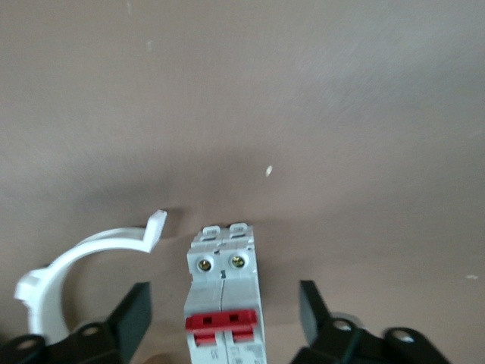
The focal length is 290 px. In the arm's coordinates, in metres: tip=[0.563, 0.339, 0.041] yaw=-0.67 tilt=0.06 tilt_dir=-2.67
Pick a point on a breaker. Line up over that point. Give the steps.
Breaker: at (224, 303)
Going straight down, the gripper lands at: (224, 290)
Offset right in the image ≈ 0.003 m
Offset up in the image ≈ 0.010 m (measured parallel to the ground, though from here the point appears below the landing spot)
Image right, in the arm's axes = (cos(yaw), sin(yaw)) = (cos(-0.67), sin(-0.67)) = (0.784, -0.621)
Image up, in the arm's axes = (-sin(yaw), cos(yaw)) = (0.621, 0.784)
Move = offset right × image right + offset up × image up = 0.003 × (0.784, -0.621) + 0.010 × (0.621, 0.784) = (0.009, 0.006) m
Goal = tip + move = (0.563, 0.339) + (0.009, 0.006) = (0.572, 0.345) m
Distance to move = √(0.009² + 0.006²) = 0.011 m
Already lined up (within 0.02 m)? 0.011 < 0.02, so yes
